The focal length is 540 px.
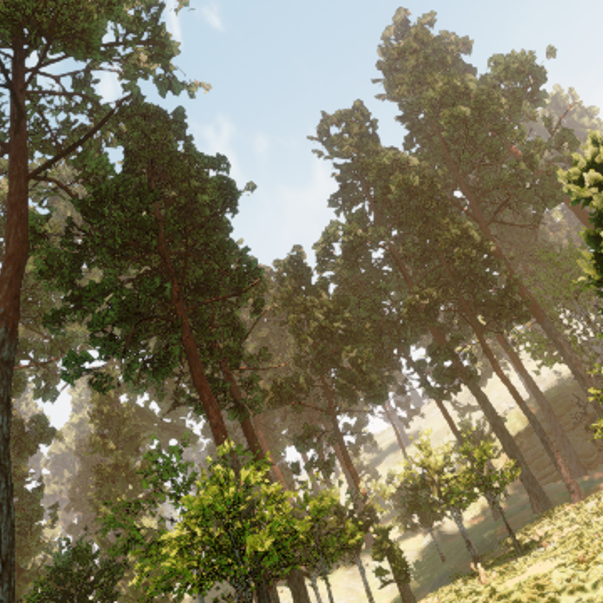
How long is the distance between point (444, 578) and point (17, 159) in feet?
114

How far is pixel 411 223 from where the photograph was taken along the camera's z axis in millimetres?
42493

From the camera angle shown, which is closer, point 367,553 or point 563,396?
point 367,553

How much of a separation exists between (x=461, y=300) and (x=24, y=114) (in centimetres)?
3106

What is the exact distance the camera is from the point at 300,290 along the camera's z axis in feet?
137

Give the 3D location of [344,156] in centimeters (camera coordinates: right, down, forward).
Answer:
(385, -1298, 4562)

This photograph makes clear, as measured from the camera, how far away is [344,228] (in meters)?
41.1

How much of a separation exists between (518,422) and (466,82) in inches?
1431

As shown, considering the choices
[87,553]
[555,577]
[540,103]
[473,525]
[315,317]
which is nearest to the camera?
[555,577]

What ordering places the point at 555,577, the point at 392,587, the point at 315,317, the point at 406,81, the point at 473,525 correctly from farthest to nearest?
the point at 406,81
the point at 473,525
the point at 392,587
the point at 315,317
the point at 555,577

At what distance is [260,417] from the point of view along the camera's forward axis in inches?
2284

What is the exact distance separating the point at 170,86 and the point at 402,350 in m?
27.6

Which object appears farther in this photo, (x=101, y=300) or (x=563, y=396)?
(x=563, y=396)

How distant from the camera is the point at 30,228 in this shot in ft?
98.3

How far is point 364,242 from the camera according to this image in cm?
4329

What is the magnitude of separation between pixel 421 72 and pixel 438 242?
19.5m

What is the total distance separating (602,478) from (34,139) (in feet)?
144

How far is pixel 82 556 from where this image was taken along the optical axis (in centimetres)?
2983

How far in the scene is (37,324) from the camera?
45.6m

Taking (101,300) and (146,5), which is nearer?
(101,300)

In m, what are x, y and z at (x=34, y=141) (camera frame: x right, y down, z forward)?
(-18.45, -11.30, 36.45)

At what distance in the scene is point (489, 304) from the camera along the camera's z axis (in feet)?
125

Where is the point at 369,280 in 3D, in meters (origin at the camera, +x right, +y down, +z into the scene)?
(6.16, -2.22, 47.89)
